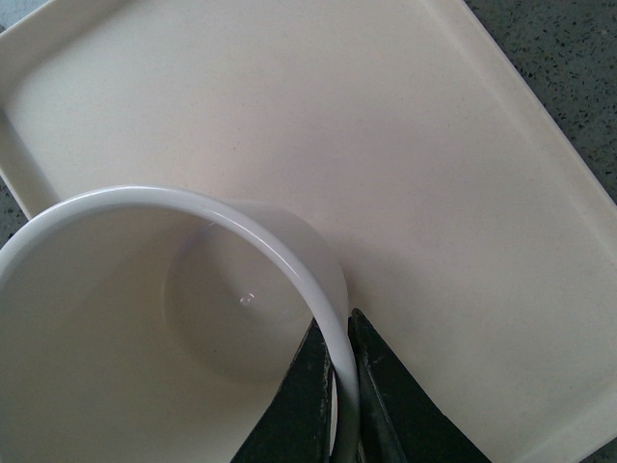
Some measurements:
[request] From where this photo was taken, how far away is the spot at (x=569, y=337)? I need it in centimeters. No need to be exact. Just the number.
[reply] 18
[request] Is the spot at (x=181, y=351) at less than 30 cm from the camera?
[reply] Yep
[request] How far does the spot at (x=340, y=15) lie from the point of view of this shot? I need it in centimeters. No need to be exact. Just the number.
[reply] 19
